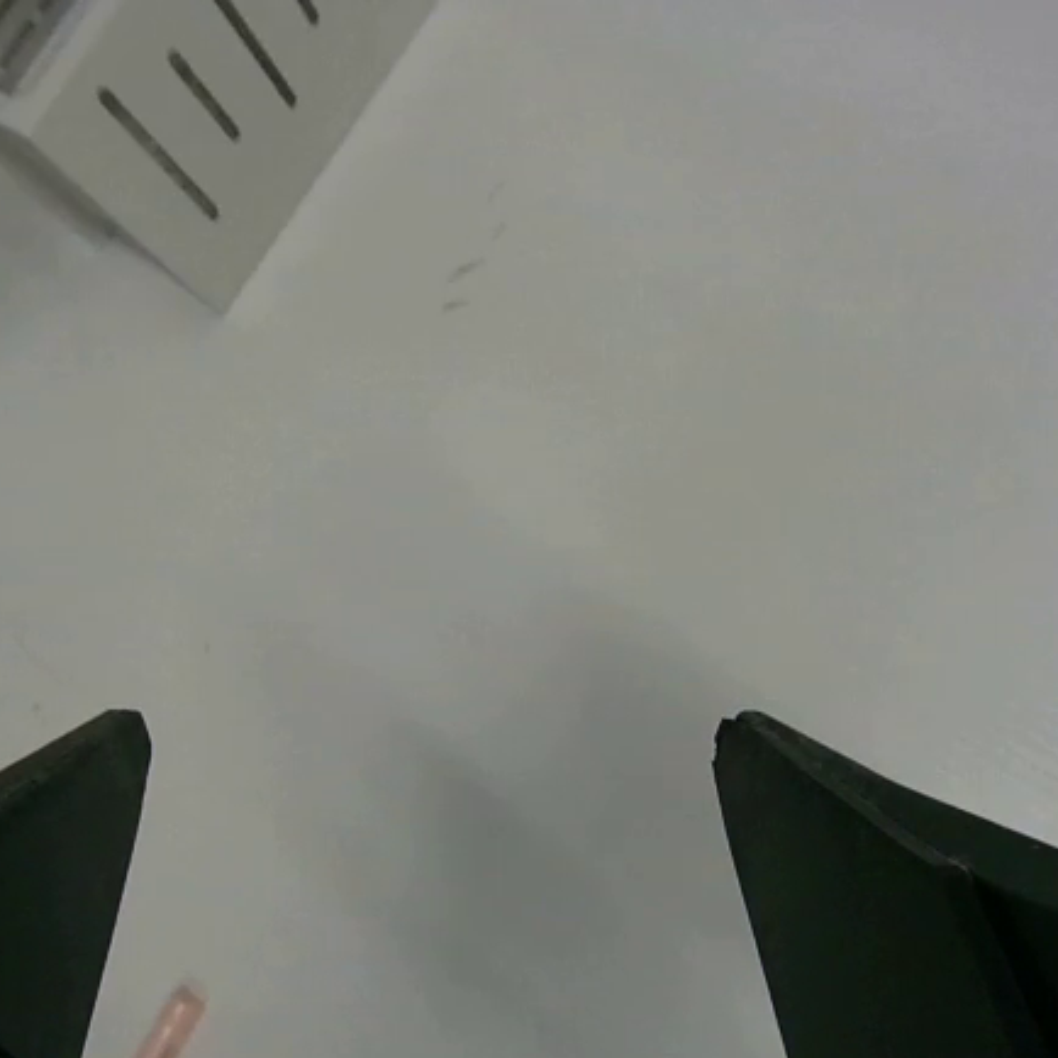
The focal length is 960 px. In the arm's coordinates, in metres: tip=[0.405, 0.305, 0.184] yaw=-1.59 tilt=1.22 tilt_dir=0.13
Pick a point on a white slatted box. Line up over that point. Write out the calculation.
White slatted box: at (181, 120)
Spot straight below the gripper: (655, 840)
Gap right in the image ≈ -0.155 m
Gap up in the image ≈ 0.286 m
Image right, in the arm's axes = (cos(yaw), sin(yaw)) = (cos(-1.59), sin(-1.59)) = (-0.019, -1.000)
Image up, in the arm's axes = (-sin(yaw), cos(yaw)) = (1.000, -0.019)
Move = gap right * image right + gap up * image up = -0.155 * (-0.019, -1.000) + 0.286 * (1.000, -0.019) = (0.289, 0.150) m
New position = tip + move = (0.405, 0.305) + (0.289, 0.150) = (0.694, 0.455) m
Distance to move = sqrt(0.289^2 + 0.150^2) = 0.326 m
Lined up already (within 0.02 m)? 0.326 >= 0.02, so no
